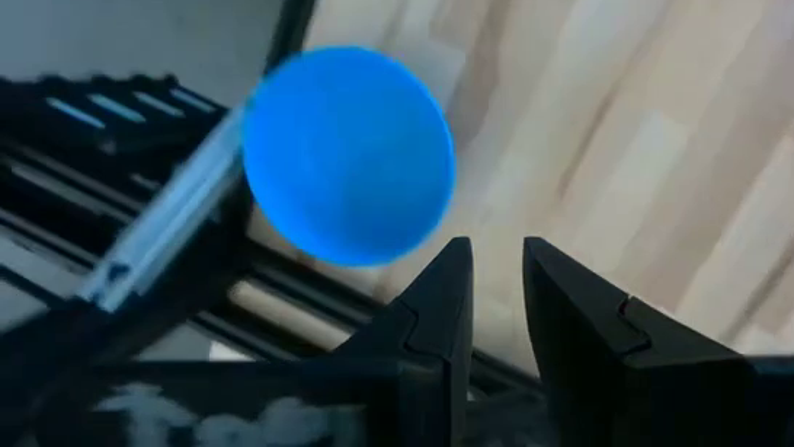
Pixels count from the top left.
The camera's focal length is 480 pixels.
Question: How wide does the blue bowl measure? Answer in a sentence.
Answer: I'd put it at 11.2 cm.

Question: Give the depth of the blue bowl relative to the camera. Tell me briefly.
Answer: Depth: 28.0 cm.

